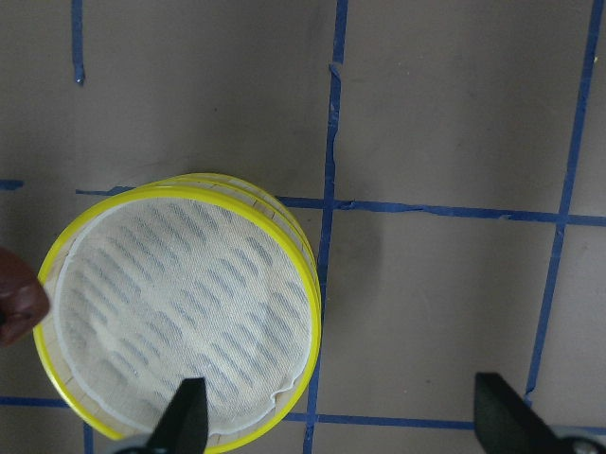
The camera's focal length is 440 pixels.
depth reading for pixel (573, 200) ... 17.3 inches.
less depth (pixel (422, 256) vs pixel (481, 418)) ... Pixel (481, 418).
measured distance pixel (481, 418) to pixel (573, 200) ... 14.8 inches.
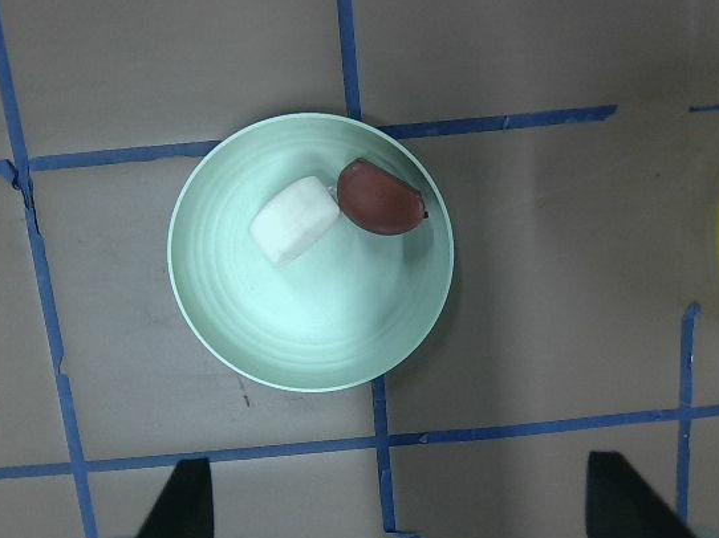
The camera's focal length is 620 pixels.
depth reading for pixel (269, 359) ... 18.1 inches.
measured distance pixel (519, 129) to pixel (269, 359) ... 9.8 inches.
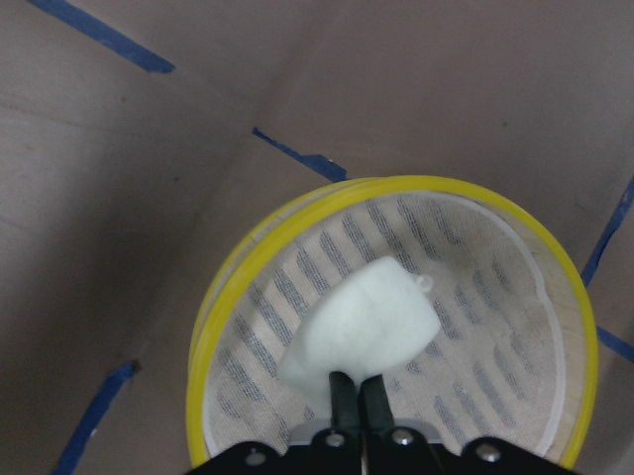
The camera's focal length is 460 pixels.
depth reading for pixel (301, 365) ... 6.7 inches.
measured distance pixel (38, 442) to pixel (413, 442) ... 8.8 inches.
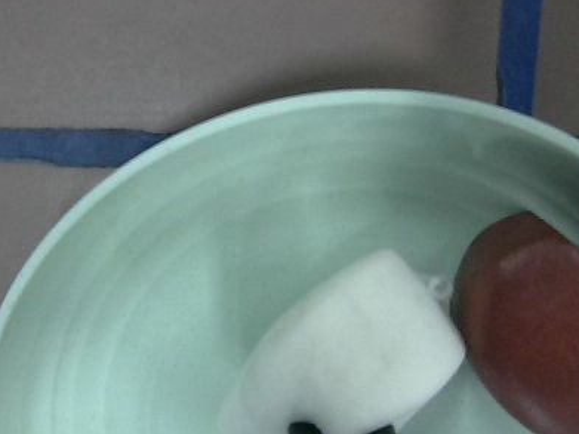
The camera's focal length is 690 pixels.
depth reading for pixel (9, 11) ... 6.8 inches.
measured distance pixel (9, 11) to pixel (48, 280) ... 2.7 inches.
